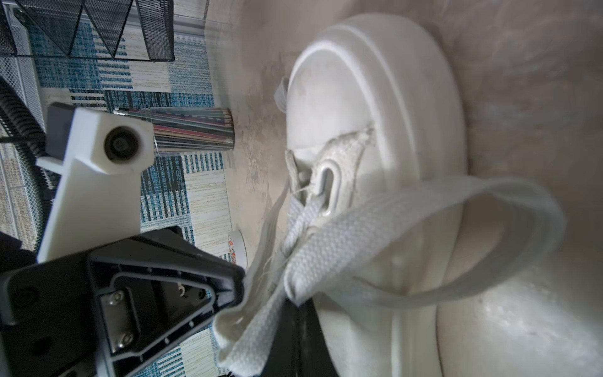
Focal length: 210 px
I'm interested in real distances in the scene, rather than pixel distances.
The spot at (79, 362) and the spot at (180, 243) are 6.8 cm apart.
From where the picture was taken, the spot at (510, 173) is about 7.8 cm away.
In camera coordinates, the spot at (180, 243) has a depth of 13.2 cm.
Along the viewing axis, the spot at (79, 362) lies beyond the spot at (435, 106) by 3.2 cm.
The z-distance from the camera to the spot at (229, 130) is 42.1 cm.
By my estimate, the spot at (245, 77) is 31.9 cm from the camera.
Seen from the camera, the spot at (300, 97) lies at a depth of 9.9 cm.
